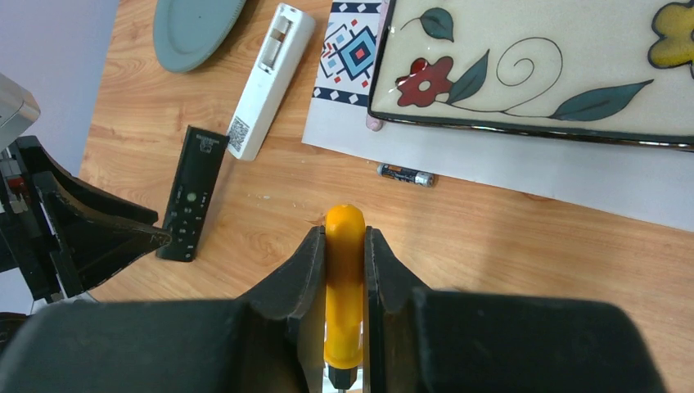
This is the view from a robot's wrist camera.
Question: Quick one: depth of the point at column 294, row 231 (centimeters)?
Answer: 31.3 cm

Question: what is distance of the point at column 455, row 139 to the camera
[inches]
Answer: 9.2 in

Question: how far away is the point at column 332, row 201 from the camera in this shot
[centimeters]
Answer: 29.4 cm

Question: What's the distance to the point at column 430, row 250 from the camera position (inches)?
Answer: 9.4 in

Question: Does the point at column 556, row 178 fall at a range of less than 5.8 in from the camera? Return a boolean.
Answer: False

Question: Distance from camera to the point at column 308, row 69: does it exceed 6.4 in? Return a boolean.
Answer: True

